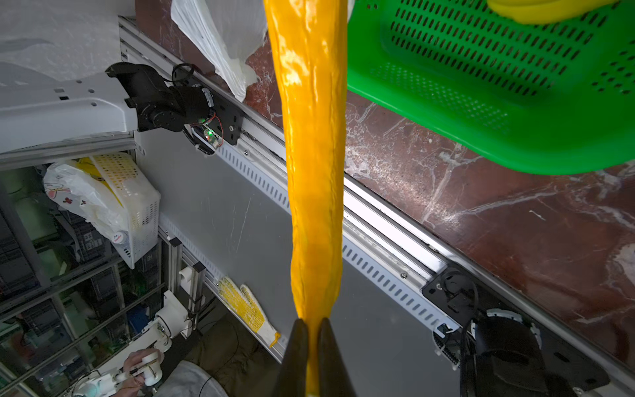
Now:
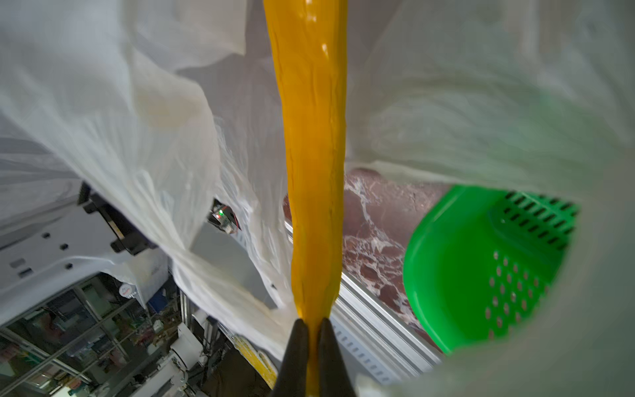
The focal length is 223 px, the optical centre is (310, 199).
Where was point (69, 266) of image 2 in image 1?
[94, 105]
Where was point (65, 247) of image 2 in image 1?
[92, 92]
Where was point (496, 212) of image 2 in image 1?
[387, 41]
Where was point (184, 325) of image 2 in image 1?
[170, 292]
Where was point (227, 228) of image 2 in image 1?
[214, 143]
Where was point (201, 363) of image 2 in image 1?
[186, 330]
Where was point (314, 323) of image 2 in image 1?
on the gripper
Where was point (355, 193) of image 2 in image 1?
hidden
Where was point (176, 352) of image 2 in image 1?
[161, 317]
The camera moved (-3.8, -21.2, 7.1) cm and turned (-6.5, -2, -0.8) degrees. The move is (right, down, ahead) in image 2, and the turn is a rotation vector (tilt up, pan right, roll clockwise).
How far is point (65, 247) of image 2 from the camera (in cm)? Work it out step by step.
Match in image 1: (92, 92)
Lens distortion: small, but non-square pixels can throw off triangulation
Depth by eye ≈ 21.5 cm
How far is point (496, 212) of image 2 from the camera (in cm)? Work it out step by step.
Match in image 1: (387, 41)
Lens distortion: small, but non-square pixels can throw off triangulation
Depth by eye ≈ 16.9 cm
